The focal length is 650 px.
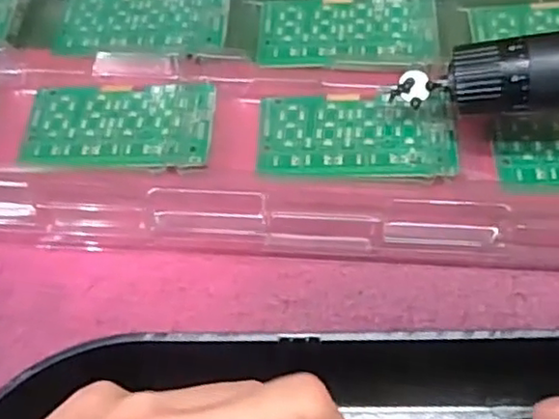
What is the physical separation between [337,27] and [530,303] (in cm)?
17.1

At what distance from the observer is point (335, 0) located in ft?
1.175

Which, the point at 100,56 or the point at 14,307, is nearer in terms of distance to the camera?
the point at 14,307

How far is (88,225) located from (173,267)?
46 millimetres

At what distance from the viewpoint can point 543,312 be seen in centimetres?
28.3

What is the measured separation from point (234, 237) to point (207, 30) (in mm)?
120

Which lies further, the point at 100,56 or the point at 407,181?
the point at 100,56

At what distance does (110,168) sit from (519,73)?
0.615 ft

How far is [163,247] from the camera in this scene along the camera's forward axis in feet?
0.953

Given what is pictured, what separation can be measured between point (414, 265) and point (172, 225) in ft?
0.359

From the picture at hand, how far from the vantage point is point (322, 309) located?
28.5 cm

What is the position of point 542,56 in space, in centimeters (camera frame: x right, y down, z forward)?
(10.9, -6.4, 26.9)

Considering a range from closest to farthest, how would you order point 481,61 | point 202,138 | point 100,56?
point 481,61 → point 202,138 → point 100,56

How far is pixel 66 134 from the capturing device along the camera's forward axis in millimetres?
322

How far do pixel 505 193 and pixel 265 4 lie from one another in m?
0.165

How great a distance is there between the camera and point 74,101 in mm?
330

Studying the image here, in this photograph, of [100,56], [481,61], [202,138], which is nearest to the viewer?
[481,61]

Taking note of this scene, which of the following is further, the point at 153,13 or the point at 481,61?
the point at 153,13

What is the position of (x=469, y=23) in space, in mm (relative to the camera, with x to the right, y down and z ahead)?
(104, -102, 353)

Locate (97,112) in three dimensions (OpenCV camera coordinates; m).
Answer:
(-0.092, -0.049, 0.325)

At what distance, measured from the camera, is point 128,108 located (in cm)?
32.4

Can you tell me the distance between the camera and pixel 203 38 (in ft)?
1.119

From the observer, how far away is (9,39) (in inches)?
13.60
